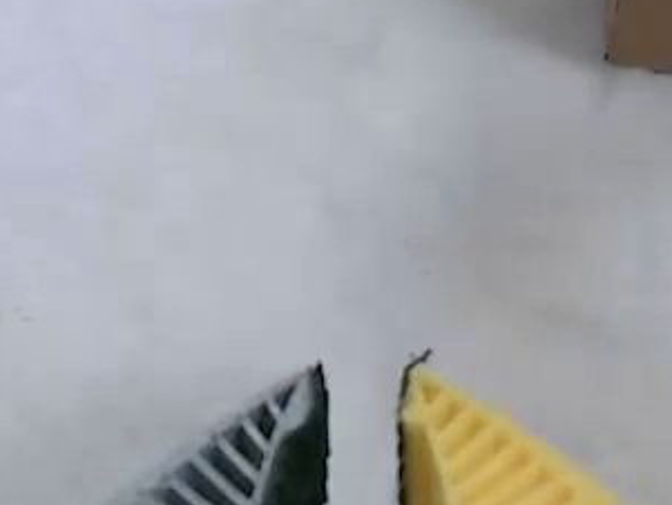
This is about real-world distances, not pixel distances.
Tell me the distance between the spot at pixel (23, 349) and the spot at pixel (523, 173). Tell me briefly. Around 10.5 centimetres, point to point.
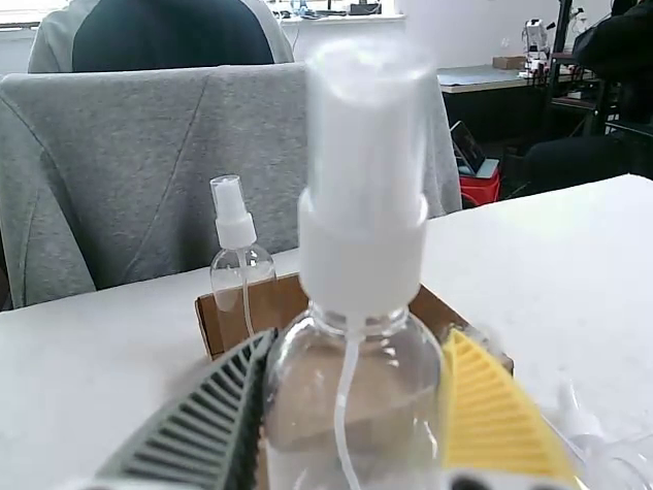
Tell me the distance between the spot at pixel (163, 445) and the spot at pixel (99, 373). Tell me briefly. Around 33.7 centimetres, point to point.
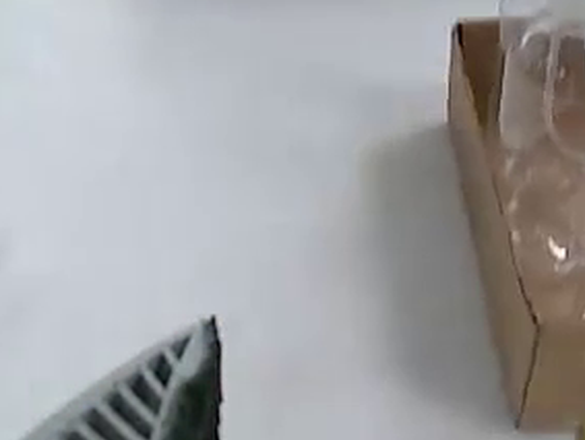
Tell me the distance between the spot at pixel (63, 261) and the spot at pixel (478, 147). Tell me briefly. Around 16.0 centimetres, point to point.
